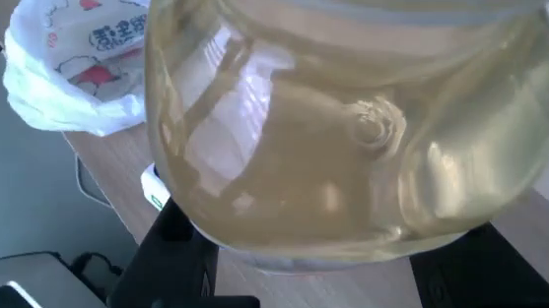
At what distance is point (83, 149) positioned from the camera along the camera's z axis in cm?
40.8

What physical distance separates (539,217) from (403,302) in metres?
0.232

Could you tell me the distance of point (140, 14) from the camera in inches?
20.67

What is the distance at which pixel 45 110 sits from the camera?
0.384m

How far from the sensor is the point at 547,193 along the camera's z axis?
40.2 cm

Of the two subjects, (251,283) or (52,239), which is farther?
(52,239)

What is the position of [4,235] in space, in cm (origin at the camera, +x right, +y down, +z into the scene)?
(-83.0, 25.2, 98.3)

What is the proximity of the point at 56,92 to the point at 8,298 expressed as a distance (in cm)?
60.5

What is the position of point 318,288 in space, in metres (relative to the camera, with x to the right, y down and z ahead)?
(0.049, 0.150, 0.354)

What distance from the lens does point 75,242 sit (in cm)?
100.0

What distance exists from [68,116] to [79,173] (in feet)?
2.928

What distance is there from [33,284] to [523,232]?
93.1 centimetres

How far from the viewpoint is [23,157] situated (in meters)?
1.139

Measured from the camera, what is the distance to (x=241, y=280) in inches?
13.81

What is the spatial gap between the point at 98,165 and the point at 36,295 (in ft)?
1.658

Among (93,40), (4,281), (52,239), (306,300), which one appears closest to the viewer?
(306,300)

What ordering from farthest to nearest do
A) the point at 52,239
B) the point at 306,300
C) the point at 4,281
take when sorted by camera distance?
the point at 52,239 → the point at 4,281 → the point at 306,300

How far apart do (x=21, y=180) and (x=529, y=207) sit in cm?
137.9

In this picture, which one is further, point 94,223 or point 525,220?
point 94,223

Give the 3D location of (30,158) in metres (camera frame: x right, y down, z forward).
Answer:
(-0.869, 0.017, 1.141)

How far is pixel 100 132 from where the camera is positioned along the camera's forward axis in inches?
15.89

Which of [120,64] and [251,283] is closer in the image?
[251,283]

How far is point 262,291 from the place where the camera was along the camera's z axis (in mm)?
347
